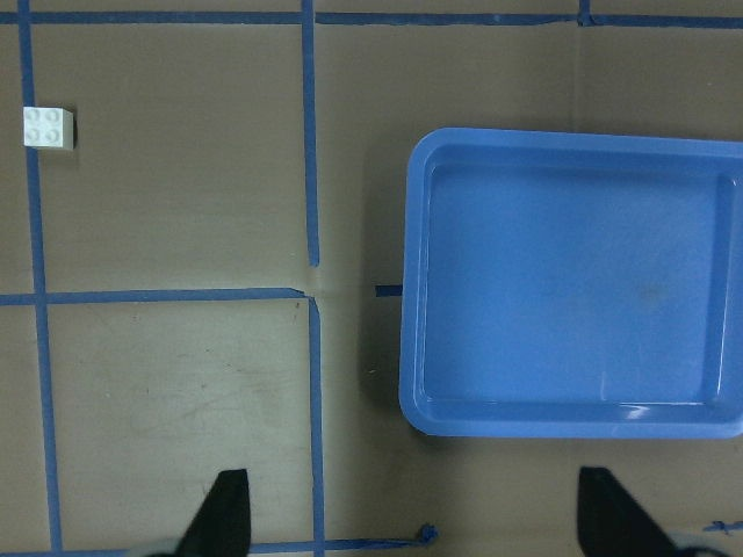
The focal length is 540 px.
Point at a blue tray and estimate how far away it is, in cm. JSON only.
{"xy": [574, 284], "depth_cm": 45.8}
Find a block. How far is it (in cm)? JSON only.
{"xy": [48, 127], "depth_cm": 42.2}
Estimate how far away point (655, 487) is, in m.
0.474
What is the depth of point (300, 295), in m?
0.451
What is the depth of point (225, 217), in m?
0.444
